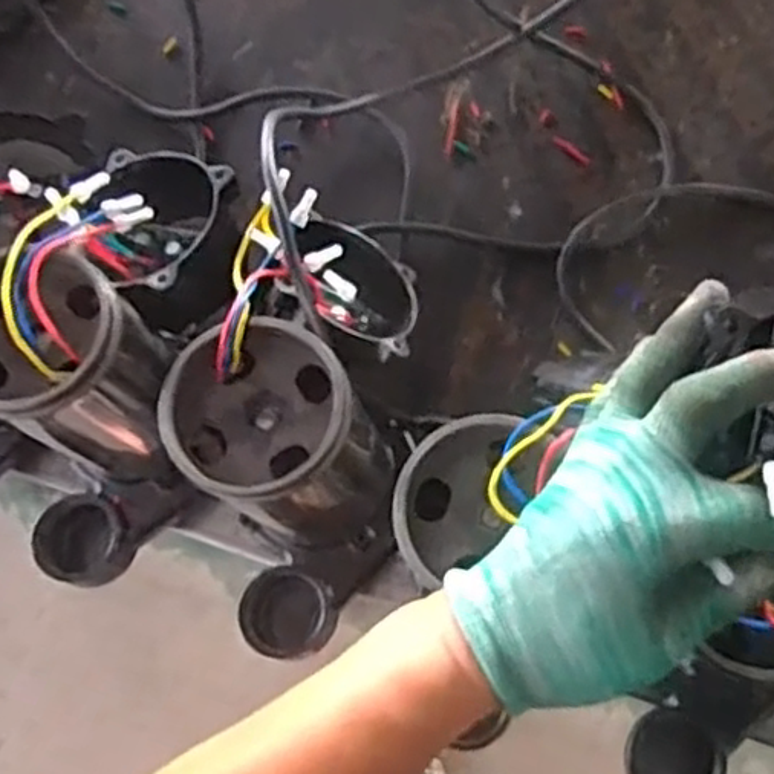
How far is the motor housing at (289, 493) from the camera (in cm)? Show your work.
Opposite edges: (196, 337), (324, 645)
Real size ≈ 18.7 cm
Apparent size = sqrt((324 - 196)^2 + (645 - 337)^2) = 334 px
Focal length ≈ 940 px
Distance = focal length * real size / apparent size = 940 * 18.7 / 334 = 52.6 cm
